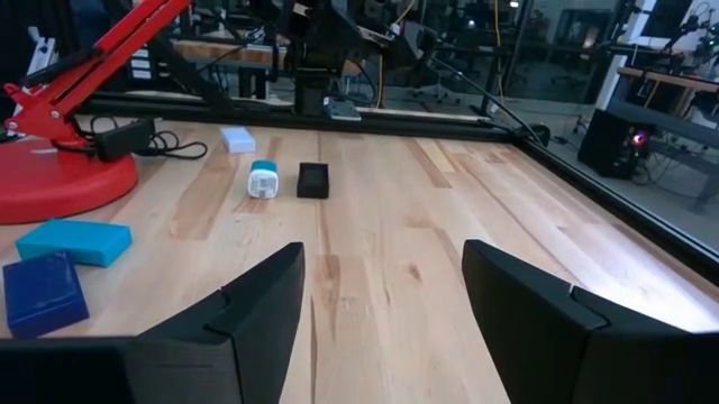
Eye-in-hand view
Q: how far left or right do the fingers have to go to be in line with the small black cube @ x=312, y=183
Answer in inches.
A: 2.4 left
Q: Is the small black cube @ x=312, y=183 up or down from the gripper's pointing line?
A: down
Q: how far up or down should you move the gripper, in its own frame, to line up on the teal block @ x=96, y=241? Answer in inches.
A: 2.6 down
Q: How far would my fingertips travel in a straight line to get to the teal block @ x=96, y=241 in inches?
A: 10.1
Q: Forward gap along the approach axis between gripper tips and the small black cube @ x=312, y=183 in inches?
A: 11.0
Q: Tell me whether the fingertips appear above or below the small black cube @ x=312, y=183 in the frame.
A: below
